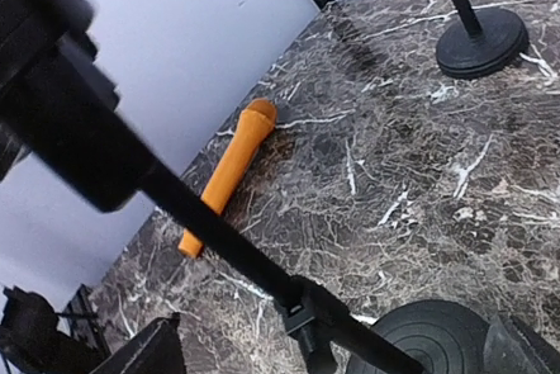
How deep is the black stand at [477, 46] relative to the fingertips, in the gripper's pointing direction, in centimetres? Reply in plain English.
Depth-wise, along the approach, the black stand at [477, 46] lies in front of the fingers by 37.3 cm.

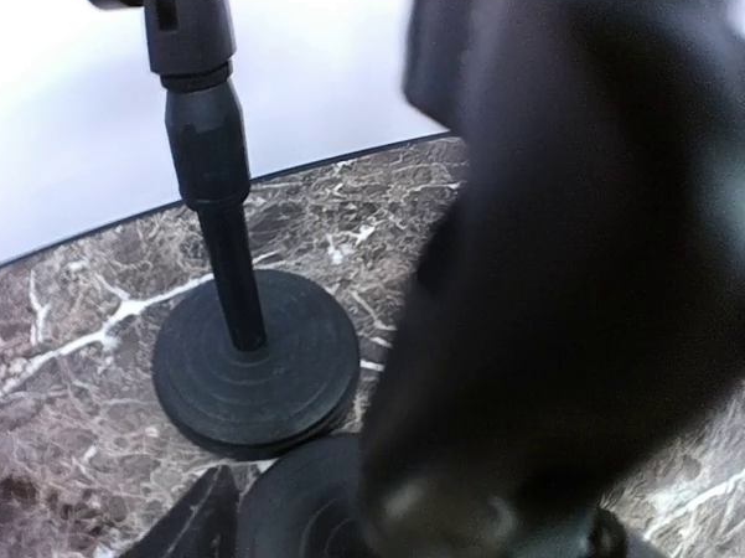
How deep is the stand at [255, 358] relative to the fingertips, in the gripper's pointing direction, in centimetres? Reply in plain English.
Depth-wise, along the approach, the stand at [255, 358] lies in front of the fingers by 10.0 cm.

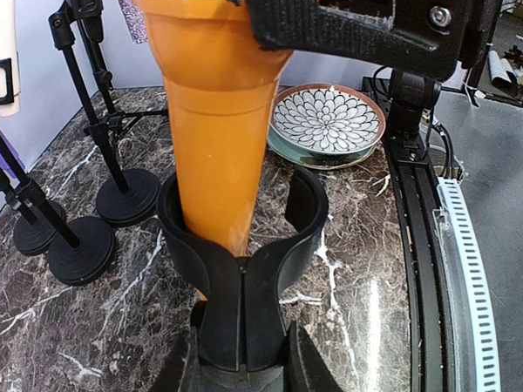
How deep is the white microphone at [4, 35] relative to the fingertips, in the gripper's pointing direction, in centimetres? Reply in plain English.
Depth-wise, along the approach, the white microphone at [4, 35] lies in front of the fingers by 15.7 cm.

